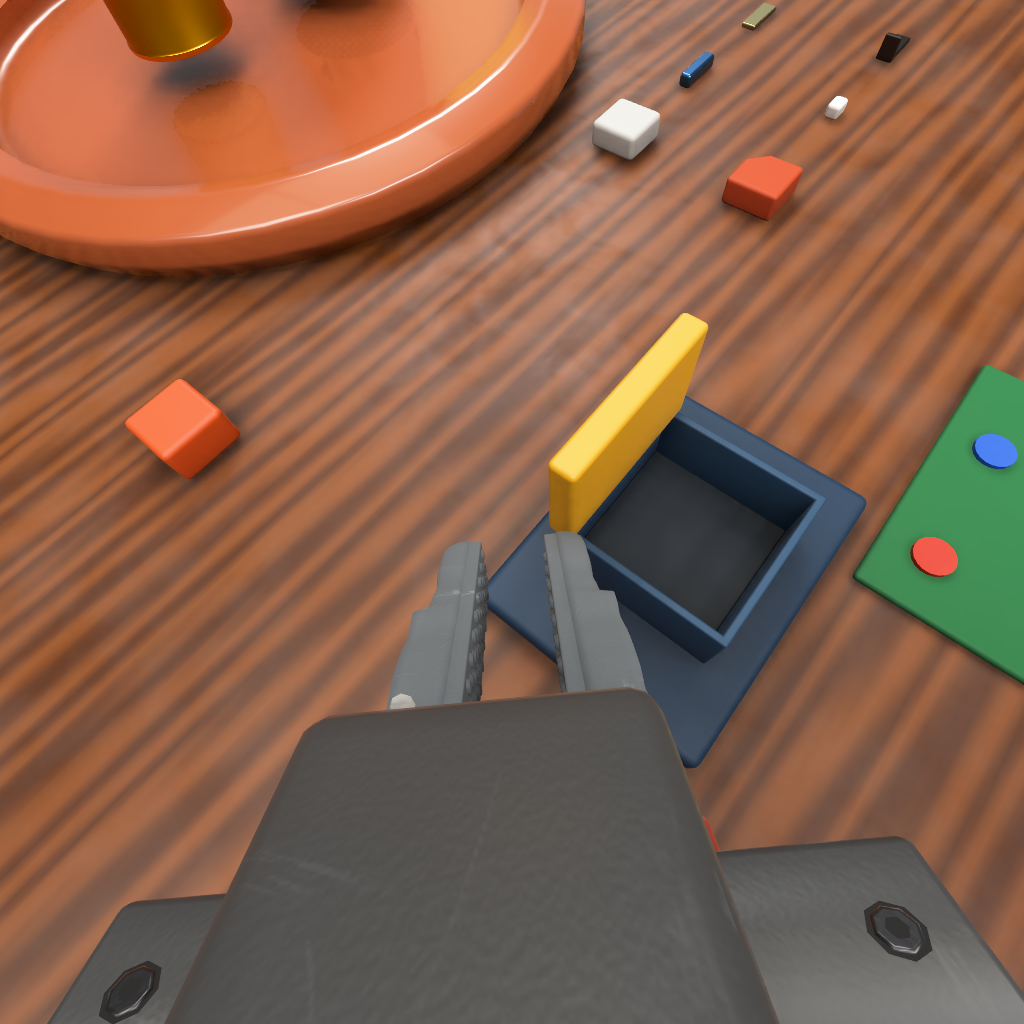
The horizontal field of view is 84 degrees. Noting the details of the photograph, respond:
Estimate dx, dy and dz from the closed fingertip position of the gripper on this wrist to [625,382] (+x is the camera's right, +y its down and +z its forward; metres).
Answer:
(0.032, -0.053, -0.001)

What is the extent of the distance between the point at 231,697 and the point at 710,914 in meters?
0.233

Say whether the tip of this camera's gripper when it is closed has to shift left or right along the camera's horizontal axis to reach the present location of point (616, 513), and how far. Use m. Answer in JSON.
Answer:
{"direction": "right", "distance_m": 0.041}

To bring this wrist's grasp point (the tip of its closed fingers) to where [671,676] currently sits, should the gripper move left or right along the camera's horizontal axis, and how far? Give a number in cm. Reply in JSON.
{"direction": "right", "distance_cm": 5.6}

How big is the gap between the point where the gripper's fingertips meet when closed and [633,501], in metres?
0.080

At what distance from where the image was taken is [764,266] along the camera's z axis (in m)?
0.297

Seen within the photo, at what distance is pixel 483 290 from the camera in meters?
0.304

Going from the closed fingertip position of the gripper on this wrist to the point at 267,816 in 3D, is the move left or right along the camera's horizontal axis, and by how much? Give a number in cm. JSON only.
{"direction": "left", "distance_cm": 1.9}

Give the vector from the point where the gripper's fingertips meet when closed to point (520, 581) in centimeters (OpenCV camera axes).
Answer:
(0.2, 1.2, 5.4)

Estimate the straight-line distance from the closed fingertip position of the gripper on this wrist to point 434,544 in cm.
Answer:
8.3

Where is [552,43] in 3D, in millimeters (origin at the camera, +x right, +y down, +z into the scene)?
(24, -281, 340)

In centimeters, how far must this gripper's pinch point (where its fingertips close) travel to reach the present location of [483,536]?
7.7

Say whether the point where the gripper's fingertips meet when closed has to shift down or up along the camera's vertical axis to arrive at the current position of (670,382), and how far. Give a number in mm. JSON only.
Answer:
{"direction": "up", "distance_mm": 55}

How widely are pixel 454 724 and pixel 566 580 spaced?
0.296ft

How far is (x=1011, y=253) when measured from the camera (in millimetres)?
289

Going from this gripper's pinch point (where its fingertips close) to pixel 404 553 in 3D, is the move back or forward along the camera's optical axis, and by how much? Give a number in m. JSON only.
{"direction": "forward", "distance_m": 0.075}

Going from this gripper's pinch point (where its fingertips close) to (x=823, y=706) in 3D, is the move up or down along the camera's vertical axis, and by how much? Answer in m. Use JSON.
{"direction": "down", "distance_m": 0.056}

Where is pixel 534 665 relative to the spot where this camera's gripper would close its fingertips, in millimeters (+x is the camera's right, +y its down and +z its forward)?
(8, 44, 52)

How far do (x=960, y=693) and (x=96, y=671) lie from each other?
1.092 ft

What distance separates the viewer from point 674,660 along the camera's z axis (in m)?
0.205
